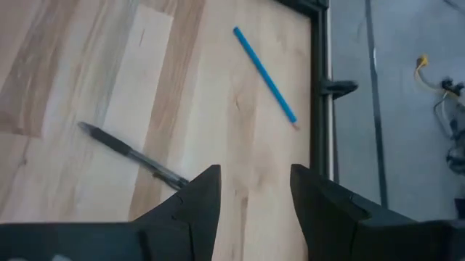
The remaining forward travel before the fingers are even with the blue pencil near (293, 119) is 230 millimeters.
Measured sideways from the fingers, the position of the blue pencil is 76 millimeters right.
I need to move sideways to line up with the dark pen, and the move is 76 millimeters left.
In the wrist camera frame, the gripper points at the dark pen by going down.
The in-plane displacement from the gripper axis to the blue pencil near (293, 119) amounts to 76 millimeters right and 48 millimeters down.
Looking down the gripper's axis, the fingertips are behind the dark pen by 125 millimeters.
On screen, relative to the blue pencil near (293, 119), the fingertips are lower.
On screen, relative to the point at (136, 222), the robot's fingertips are higher.
